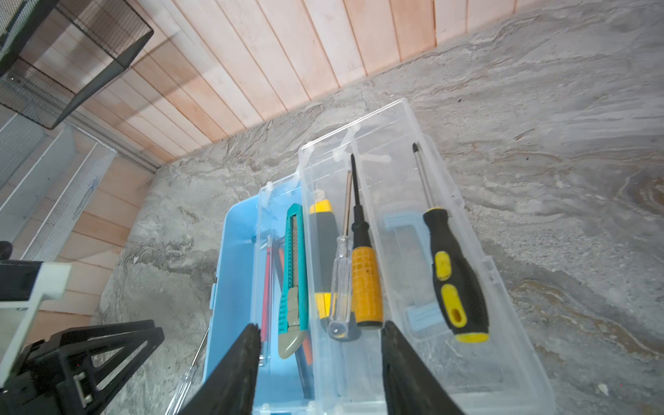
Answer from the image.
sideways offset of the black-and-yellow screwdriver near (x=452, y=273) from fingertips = 8.9 centimeters to the right
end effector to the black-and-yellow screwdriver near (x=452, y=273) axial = 5.1 centimeters
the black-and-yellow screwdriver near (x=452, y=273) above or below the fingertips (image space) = above
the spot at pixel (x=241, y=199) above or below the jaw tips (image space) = above
